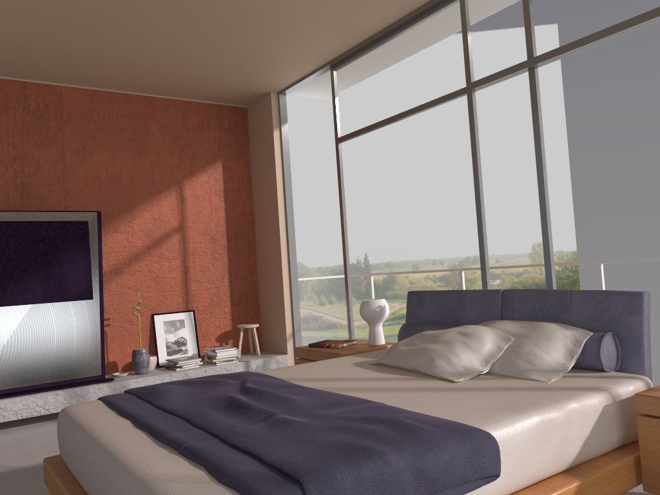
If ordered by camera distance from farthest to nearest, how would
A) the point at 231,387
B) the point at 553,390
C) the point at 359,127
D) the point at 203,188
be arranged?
the point at 359,127 → the point at 203,188 → the point at 231,387 → the point at 553,390

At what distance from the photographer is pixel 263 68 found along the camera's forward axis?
18.3 feet

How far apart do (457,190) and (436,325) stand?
19895 millimetres

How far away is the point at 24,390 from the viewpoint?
15.9 ft

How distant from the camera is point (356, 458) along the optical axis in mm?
1647

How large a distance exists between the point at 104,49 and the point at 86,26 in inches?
17.6

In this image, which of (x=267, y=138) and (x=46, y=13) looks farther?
(x=267, y=138)

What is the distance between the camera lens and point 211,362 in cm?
588

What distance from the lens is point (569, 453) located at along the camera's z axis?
7.14ft

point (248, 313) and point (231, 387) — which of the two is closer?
point (231, 387)

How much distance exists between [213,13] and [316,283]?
19.1 meters

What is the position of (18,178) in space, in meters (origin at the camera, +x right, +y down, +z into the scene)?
(-2.92, -0.65, 5.35)

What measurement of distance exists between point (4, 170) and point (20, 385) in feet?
6.48

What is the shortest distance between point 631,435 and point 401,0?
11.1ft

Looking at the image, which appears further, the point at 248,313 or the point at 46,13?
the point at 248,313

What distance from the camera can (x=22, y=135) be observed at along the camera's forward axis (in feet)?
17.7

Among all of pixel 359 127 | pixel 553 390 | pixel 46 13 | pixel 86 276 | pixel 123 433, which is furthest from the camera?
pixel 359 127

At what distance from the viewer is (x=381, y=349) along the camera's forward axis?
4152 millimetres

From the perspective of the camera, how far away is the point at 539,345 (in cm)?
282

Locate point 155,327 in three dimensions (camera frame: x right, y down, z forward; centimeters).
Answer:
(-182, 83, 594)

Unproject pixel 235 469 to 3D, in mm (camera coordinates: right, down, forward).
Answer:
(-270, 635, 1634)

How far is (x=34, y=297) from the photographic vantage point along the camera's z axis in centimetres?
496

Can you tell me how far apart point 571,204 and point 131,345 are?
20385mm
